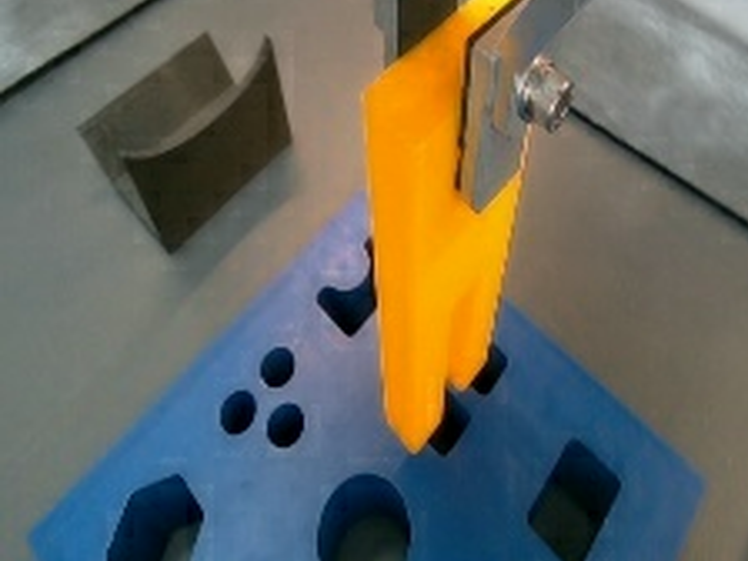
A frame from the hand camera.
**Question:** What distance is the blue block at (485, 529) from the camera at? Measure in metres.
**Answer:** 0.239 metres

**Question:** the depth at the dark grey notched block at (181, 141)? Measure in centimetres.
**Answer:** 35.1 centimetres

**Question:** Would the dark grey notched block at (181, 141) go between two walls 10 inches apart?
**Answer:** Yep

